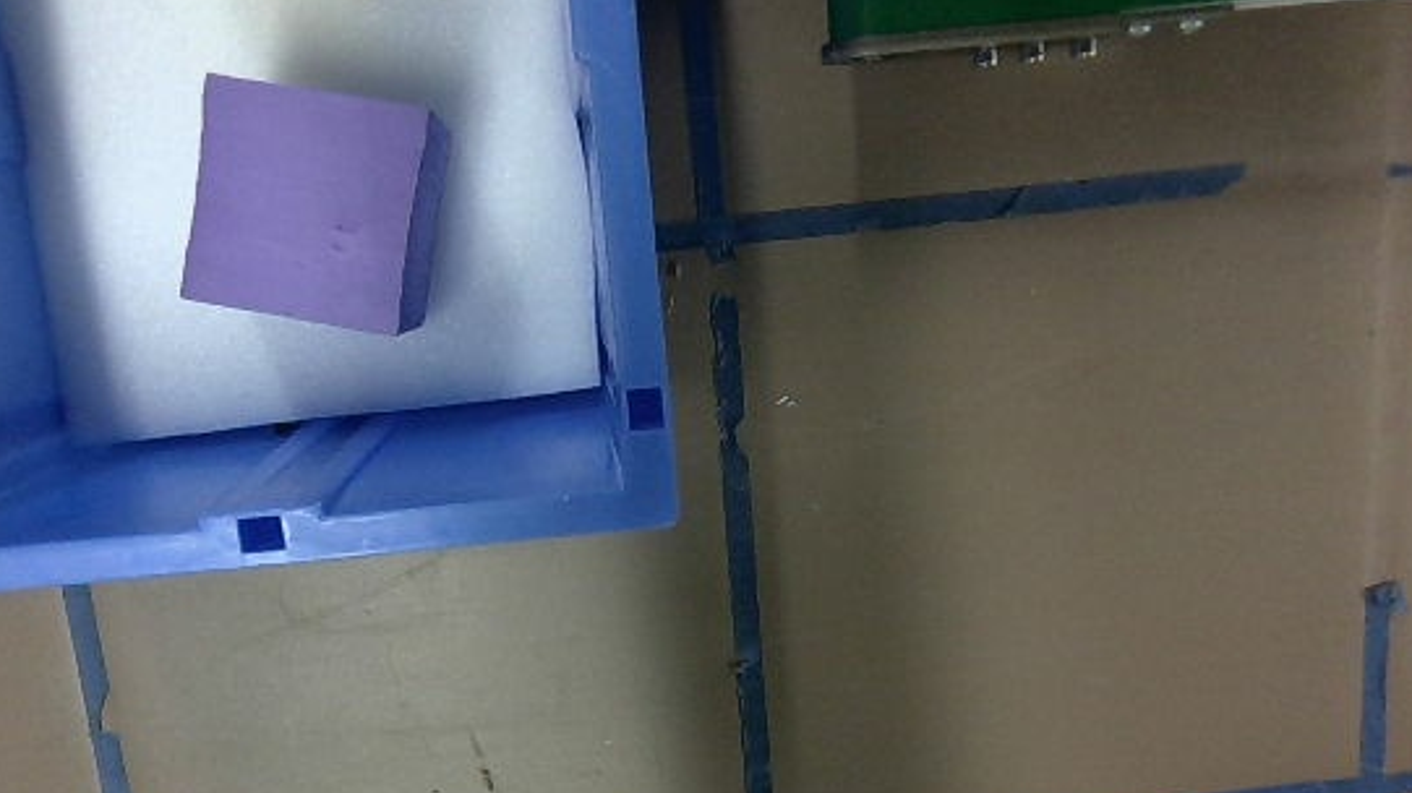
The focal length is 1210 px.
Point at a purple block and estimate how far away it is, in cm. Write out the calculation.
Position in the image: (314, 204)
Opposite edges: (297, 318), (328, 91)
Span in the image = sqrt((328 - 297)**2 + (318 - 91)**2) = 229 px
Physical span ~ 5.9 cm
Distance from the camera = focal length * physical span / span in the image = 1210 * 5.9 / 229 = 31.2 cm
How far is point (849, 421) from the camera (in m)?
0.429
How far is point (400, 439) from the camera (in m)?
0.370
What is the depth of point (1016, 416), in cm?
43.0
